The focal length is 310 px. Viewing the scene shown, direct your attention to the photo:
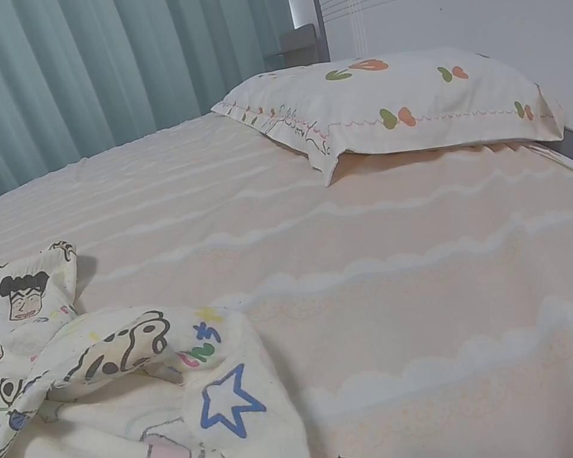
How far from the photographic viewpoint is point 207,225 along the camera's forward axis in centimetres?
26.9

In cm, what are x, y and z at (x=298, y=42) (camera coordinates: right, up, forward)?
(8.5, 73.6, 121.4)

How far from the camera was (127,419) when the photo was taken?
3.49 inches

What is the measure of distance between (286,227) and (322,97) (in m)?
0.191

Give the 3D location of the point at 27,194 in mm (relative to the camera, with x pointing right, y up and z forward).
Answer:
(-728, 150, 703)

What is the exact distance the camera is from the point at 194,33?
1254 mm

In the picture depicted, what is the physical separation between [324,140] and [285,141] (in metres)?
0.110

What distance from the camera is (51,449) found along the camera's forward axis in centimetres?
7.8

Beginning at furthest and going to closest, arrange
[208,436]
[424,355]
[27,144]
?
[27,144]
[424,355]
[208,436]

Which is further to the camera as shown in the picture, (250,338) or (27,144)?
(27,144)

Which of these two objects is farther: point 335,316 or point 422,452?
point 335,316

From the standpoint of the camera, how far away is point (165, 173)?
0.466 m

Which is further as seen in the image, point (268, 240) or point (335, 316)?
point (268, 240)

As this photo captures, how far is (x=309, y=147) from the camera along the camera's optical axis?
0.357 m

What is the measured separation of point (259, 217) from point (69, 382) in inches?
7.87

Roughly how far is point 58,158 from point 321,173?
1383 millimetres

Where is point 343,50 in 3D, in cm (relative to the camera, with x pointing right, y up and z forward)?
(20.3, 55.8, 97.7)

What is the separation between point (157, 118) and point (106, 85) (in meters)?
0.267

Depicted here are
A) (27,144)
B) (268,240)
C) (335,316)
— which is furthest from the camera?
(27,144)

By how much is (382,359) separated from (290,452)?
0.066 meters

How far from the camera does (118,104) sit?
3.999 feet

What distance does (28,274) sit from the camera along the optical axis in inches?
7.23

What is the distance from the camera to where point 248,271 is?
197 mm
